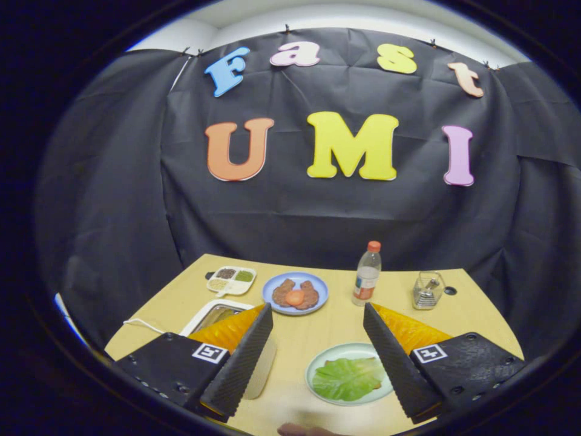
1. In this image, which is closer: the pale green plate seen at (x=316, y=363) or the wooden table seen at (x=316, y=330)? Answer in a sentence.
Between the pale green plate seen at (x=316, y=363) and the wooden table seen at (x=316, y=330), the lens is nearest to the pale green plate.
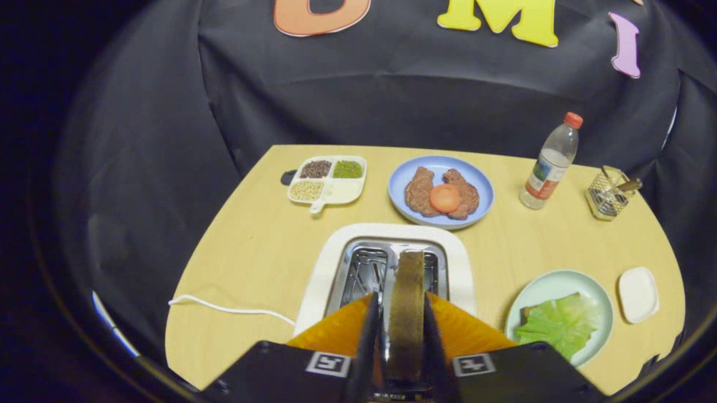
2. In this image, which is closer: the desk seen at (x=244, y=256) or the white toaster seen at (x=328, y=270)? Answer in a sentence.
Between the desk seen at (x=244, y=256) and the white toaster seen at (x=328, y=270), the lens is nearest to the white toaster.
